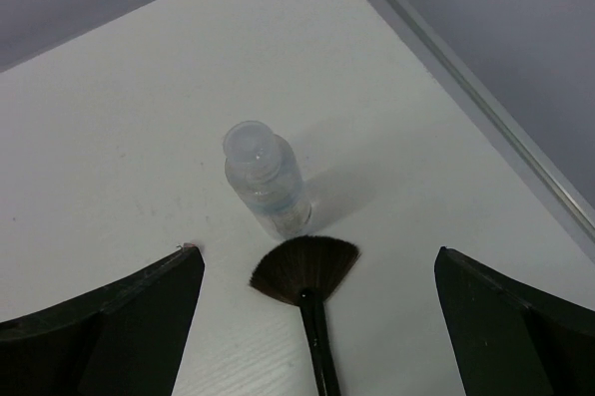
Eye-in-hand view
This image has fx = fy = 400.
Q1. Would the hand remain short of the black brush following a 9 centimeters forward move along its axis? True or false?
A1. false

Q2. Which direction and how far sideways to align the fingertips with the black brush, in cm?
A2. Just about 1.0 centimeters to the left.

